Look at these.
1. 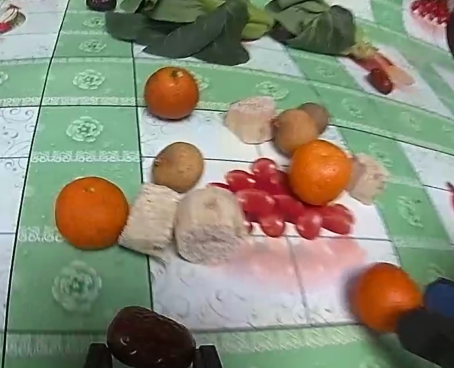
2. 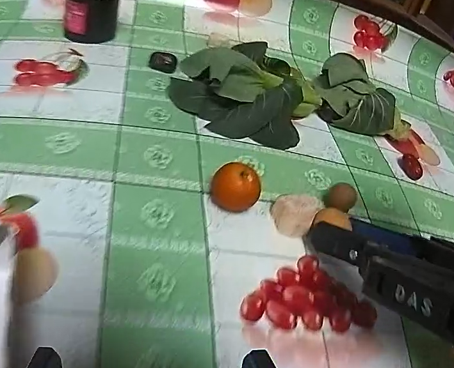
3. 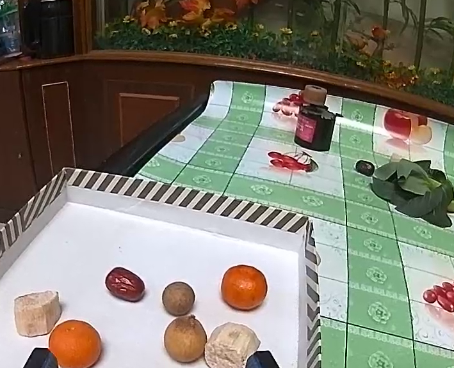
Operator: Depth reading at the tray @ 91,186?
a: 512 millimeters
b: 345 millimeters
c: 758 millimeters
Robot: b
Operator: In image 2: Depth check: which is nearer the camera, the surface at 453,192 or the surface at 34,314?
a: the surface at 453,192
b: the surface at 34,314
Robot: b
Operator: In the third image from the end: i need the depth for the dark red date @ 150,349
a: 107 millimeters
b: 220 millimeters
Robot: a
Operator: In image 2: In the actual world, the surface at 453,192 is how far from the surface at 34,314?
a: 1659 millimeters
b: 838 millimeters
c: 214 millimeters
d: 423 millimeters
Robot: d
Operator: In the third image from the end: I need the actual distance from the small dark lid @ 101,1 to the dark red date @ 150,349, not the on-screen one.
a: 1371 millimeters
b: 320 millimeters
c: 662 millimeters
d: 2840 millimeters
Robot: b
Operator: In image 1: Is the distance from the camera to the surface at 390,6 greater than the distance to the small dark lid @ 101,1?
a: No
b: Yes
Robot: b
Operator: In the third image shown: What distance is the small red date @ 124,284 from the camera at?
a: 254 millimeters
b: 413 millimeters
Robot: a
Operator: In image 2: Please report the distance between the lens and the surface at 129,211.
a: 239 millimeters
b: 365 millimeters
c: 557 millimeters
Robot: a
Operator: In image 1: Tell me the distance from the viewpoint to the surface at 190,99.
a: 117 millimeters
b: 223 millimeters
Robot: b
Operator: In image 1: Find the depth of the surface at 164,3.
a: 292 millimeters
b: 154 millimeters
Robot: a
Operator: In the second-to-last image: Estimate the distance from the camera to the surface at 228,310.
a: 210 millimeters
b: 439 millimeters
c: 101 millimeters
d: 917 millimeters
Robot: a
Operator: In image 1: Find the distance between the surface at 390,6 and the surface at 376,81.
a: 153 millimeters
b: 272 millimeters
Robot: b
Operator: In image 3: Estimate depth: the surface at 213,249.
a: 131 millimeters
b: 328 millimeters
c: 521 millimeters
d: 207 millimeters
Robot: b
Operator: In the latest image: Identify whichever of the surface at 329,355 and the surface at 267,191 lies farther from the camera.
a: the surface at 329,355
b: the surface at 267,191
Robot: b
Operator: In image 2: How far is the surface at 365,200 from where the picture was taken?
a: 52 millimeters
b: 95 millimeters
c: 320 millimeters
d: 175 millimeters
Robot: c
